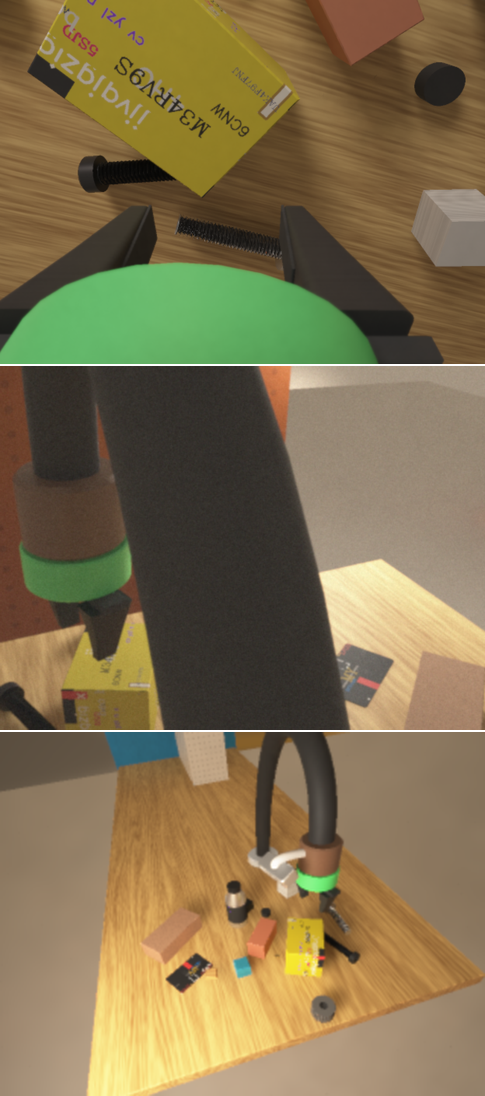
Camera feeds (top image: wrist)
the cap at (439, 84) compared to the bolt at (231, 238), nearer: cap
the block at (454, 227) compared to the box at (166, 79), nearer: box
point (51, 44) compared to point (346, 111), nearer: point (51, 44)
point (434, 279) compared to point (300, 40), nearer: point (300, 40)
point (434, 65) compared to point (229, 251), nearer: point (434, 65)
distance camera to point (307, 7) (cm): 18
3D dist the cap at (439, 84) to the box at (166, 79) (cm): 15
